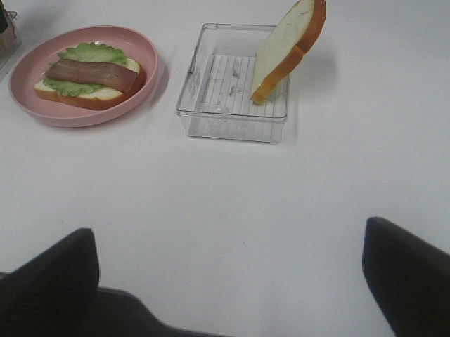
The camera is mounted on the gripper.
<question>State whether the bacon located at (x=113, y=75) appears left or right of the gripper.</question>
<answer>Left.</answer>
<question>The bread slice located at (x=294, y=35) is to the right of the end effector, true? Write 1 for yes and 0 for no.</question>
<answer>1</answer>
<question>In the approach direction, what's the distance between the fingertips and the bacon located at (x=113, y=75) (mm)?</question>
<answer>380 mm.</answer>
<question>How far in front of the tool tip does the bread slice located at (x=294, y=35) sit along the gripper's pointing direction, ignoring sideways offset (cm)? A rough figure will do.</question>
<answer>34 cm.</answer>
